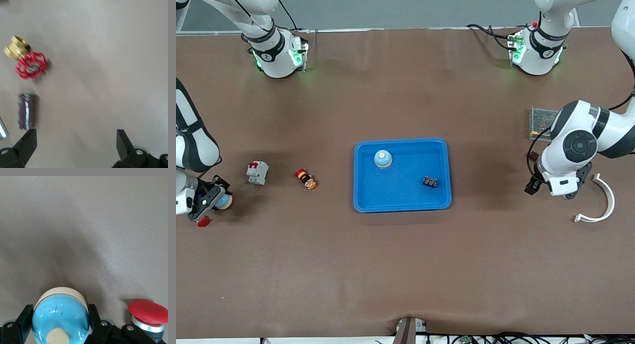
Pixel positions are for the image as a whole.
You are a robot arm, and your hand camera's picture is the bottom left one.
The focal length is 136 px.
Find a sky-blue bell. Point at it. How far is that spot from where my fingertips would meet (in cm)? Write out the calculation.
Where the fingertips would meet: pixel (60, 309), depth ≈ 16.4 cm
Sky-blue bell: pixel (60, 316), depth ≈ 12.0 cm
Forward = object depth − fingertip depth = 12.0 − 16.4 = -4.4 cm
Right of the fingertips ≈ 0.3 cm
Down from the fingertips ≈ -1.0 cm
Straight-line distance = √(forward² + right² + down²) = √((-4.4)² + 0.3² + (-1.0)²) = 4.5 cm
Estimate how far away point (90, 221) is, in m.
0.147
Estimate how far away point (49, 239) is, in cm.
15.2
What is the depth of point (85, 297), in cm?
15.6
